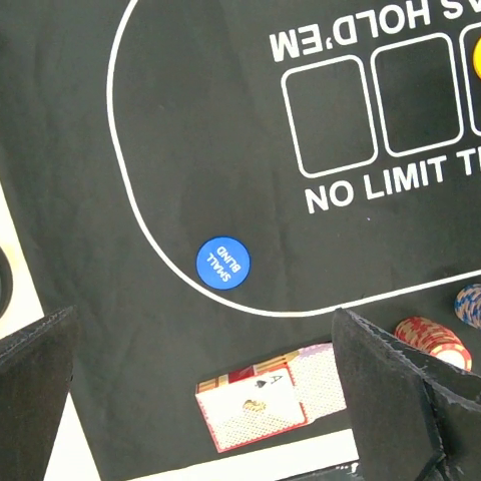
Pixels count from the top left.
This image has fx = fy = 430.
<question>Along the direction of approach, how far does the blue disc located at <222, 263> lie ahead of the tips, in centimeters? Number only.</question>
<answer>16.9</answer>
